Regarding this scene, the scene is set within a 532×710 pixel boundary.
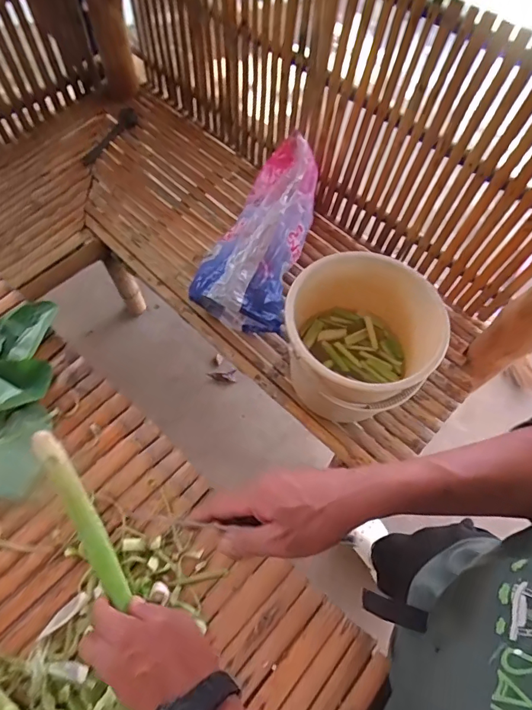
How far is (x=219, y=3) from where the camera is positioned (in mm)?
1123

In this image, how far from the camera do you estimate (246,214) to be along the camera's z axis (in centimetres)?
120.4

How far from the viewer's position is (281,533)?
0.358 meters

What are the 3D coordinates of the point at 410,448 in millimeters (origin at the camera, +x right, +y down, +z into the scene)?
(335, 218, 1054)

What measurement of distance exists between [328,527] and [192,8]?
4.454 ft

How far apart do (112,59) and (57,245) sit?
0.651m

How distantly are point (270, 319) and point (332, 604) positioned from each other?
0.621m

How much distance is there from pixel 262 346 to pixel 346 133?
0.566 meters

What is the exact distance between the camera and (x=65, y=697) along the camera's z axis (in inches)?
21.09

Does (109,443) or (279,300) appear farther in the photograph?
(279,300)

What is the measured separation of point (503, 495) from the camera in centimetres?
37.9

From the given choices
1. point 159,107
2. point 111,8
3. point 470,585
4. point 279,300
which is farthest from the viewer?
point 159,107

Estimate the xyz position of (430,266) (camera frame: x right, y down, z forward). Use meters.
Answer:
(0.434, -0.234, 1.198)

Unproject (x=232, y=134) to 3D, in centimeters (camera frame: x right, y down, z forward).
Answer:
(-10.4, -68.6, 141.4)

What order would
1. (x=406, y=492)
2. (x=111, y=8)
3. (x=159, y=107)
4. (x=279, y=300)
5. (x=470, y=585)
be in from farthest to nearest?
(x=159, y=107)
(x=111, y=8)
(x=279, y=300)
(x=470, y=585)
(x=406, y=492)

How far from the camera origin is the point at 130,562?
1.961 feet

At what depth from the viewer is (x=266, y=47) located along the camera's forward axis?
1.104m

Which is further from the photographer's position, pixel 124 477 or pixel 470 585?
pixel 124 477

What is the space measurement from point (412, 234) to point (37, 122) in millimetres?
1216

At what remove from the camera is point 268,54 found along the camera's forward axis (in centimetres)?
111.3

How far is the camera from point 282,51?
1091 millimetres

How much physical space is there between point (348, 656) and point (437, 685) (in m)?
0.241

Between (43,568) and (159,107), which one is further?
(159,107)
